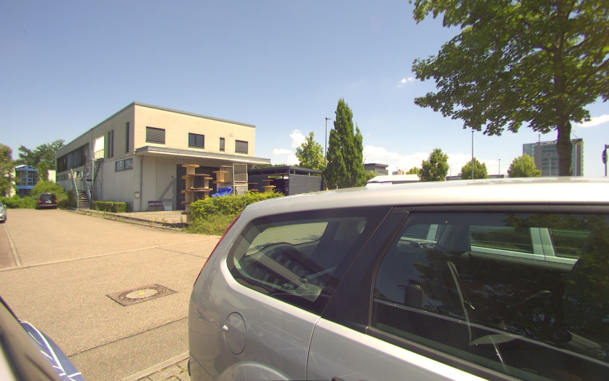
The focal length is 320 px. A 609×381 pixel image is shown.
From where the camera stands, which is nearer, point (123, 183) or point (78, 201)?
point (123, 183)

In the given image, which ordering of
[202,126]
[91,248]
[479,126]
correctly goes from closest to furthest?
[91,248]
[479,126]
[202,126]

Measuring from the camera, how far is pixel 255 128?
117ft

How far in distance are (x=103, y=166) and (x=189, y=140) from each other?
11408 mm

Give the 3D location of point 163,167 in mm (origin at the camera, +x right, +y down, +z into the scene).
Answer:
(-12309, -1956, 28491)

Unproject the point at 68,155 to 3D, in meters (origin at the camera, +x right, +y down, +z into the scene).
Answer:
(-37.00, -5.29, 50.74)

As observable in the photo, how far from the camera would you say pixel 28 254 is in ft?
27.6

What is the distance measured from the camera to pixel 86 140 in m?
40.4

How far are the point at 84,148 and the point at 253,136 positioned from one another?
24807mm

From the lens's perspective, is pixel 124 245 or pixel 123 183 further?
pixel 123 183

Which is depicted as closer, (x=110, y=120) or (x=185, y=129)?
(x=185, y=129)

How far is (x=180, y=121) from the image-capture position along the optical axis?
2957cm

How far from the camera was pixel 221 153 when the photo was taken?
32.5m

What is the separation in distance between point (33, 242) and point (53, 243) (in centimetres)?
99

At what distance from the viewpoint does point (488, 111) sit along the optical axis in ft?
31.9

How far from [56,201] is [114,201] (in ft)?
37.3

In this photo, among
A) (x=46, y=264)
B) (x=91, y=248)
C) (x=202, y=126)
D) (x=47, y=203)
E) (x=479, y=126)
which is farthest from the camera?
(x=47, y=203)

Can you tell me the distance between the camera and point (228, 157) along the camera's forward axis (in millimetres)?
29623

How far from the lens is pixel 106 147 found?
3351 centimetres

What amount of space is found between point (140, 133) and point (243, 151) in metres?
10.6

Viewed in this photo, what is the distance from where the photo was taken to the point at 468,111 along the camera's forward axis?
33.0 ft

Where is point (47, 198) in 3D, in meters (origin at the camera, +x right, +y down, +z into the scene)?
(-28.84, 1.03, 36.17)

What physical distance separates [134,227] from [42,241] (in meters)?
5.73
